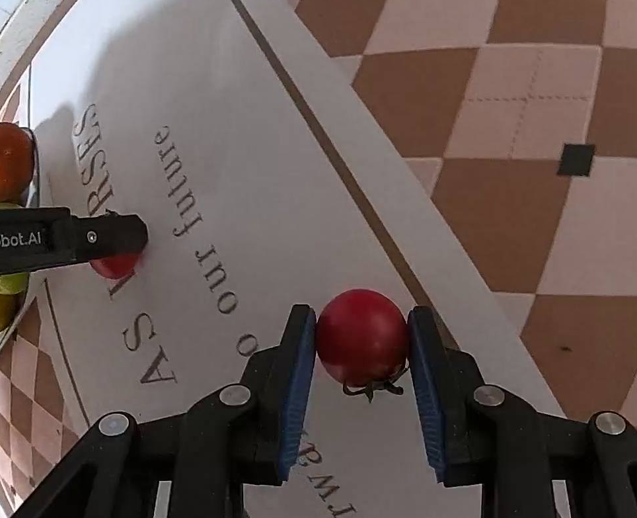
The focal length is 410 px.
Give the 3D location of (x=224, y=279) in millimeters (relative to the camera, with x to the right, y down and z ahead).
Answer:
(-42, 10, 180)

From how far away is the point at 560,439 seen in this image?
6.4cm

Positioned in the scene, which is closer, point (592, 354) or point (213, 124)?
point (592, 354)

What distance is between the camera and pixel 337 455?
0.15 m

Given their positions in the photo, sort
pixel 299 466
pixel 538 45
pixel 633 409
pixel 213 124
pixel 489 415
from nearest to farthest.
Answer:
pixel 489 415, pixel 633 409, pixel 538 45, pixel 299 466, pixel 213 124

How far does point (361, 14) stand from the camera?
16.2cm

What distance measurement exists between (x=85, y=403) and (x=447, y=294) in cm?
23.3

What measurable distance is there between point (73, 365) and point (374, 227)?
0.22 metres

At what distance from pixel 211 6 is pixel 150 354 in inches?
7.88

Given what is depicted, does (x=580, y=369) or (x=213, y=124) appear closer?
(x=580, y=369)

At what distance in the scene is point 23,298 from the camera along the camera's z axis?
22.1cm

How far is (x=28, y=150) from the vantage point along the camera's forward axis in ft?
0.72

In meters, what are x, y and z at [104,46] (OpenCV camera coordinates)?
(-0.171, -0.156, 0.252)

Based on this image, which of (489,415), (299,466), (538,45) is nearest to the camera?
(489,415)

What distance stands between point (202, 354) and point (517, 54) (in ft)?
0.62

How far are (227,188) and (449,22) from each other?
12.4 cm

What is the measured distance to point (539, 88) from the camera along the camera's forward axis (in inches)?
5.03

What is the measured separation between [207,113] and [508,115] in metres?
0.14

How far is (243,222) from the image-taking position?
0.584 ft

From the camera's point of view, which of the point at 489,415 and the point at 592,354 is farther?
the point at 592,354

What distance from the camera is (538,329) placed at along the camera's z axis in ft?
0.41

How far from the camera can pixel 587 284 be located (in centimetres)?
11.8

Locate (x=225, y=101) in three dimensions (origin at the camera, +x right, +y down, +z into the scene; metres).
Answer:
(-0.048, -0.077, 0.190)
